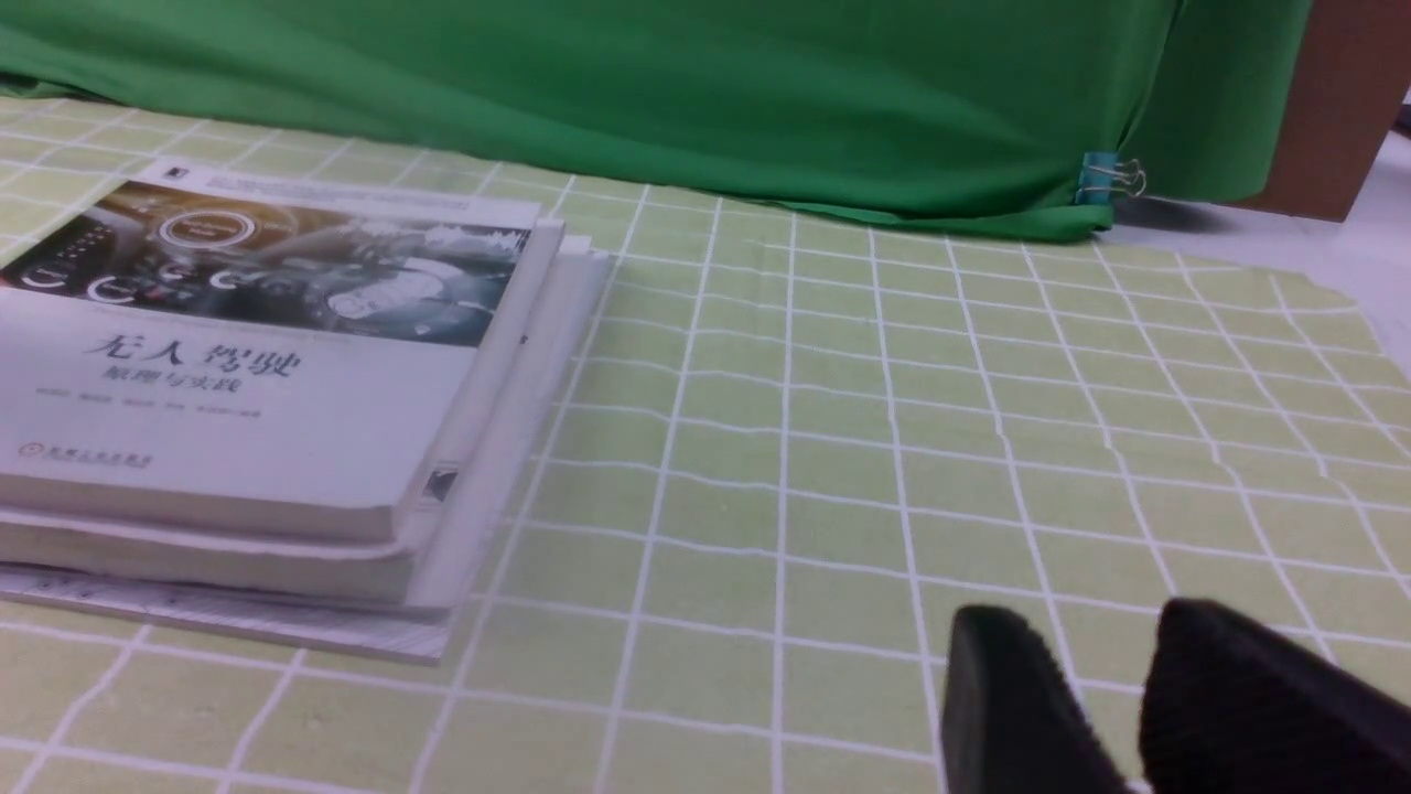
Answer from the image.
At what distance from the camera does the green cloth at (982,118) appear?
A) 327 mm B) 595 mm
B)
